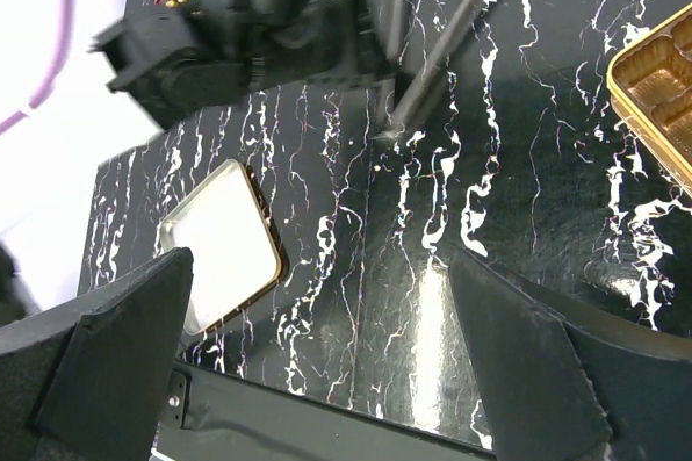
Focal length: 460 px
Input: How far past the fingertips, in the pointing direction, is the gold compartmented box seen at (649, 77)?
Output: About 22 cm, forward only.
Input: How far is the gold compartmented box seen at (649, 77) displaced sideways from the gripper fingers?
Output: Looks like 26 cm to the right.
